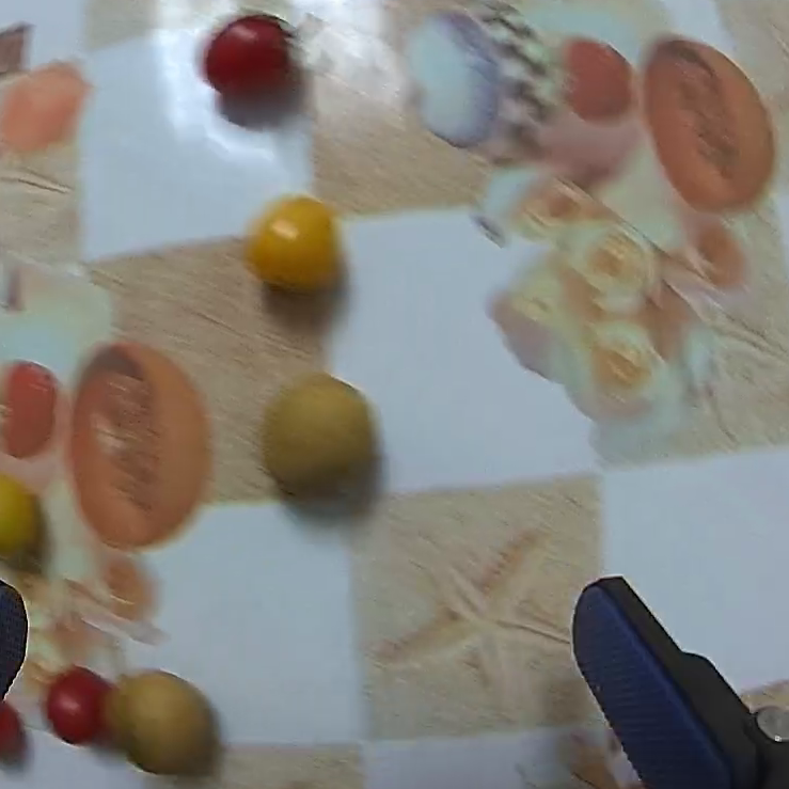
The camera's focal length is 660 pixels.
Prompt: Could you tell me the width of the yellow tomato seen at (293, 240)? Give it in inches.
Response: Roughly 0.8 in.

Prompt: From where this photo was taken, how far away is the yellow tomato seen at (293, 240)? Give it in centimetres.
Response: I'd estimate 13.8 cm.

